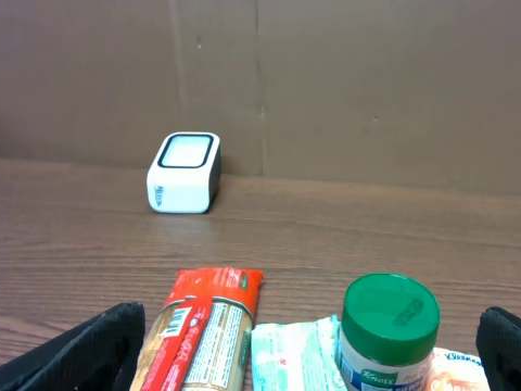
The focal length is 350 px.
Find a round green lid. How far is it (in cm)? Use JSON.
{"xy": [392, 314], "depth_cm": 23.2}
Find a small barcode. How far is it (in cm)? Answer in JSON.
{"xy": [173, 331], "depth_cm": 26.9}
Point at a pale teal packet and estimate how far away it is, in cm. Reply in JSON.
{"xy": [293, 348], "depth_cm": 27.7}
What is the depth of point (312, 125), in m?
0.597
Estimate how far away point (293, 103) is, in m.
0.587
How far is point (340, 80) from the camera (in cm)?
56.0
